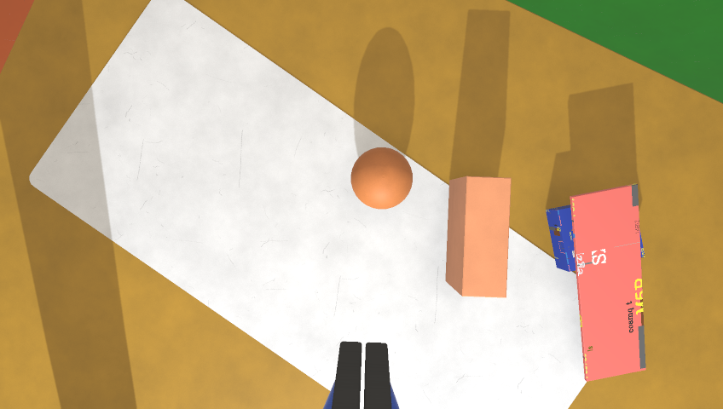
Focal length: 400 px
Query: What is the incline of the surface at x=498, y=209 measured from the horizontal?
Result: 0 deg
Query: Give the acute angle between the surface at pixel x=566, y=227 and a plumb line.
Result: 90 deg
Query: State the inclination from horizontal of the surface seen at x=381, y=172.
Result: 8 deg
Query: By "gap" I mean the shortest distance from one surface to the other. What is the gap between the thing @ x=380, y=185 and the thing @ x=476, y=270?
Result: 47 mm
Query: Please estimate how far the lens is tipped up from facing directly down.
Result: 1 deg
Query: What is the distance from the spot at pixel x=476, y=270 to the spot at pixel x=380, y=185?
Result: 125 mm
